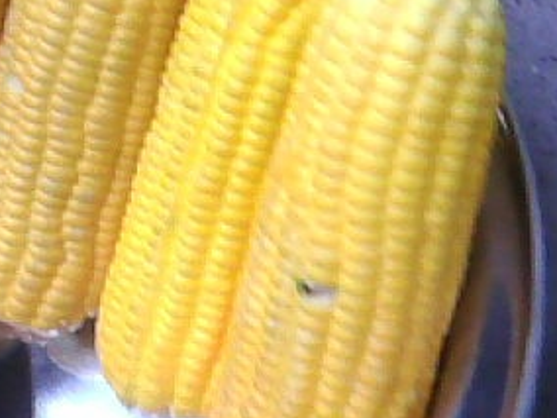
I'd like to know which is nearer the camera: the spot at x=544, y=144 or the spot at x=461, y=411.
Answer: The spot at x=461, y=411
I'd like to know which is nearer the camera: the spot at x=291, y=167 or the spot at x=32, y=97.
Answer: The spot at x=291, y=167
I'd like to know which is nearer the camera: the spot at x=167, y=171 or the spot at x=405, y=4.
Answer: The spot at x=405, y=4
